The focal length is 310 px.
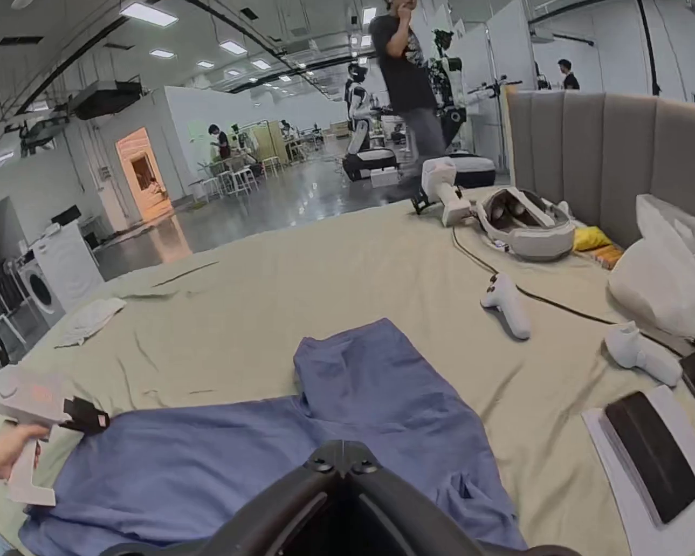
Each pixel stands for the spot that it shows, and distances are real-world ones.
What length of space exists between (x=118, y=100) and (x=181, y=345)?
7884mm

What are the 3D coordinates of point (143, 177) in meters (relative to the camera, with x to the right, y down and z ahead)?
(-5.042, -2.632, 6.344)

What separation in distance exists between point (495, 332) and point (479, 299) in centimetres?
9.1

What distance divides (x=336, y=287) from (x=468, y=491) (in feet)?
1.52

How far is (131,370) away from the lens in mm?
507

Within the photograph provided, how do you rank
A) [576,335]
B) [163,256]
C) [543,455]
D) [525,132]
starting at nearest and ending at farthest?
[543,455] → [576,335] → [525,132] → [163,256]

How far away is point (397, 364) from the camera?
384mm

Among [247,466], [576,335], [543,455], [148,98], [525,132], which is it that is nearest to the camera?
[543,455]

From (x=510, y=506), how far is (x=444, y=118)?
9.193 feet

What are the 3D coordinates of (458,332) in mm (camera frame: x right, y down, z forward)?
(167, 79, 435)

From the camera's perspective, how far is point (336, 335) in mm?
474

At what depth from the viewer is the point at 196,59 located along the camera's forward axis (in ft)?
18.69

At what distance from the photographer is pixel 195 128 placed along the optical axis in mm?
6290

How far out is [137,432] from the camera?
35.5cm

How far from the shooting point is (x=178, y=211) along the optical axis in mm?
6179

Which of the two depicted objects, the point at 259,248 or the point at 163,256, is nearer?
the point at 259,248

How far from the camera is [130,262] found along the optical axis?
3577mm

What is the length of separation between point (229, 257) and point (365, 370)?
2.369 ft

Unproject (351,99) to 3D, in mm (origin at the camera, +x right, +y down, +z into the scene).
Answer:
(53, -2430, 3741)

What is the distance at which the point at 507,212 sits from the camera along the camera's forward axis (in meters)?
0.73

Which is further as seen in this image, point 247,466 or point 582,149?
point 582,149

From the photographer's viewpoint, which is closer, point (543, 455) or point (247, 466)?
point (543, 455)

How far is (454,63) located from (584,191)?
79.82 inches
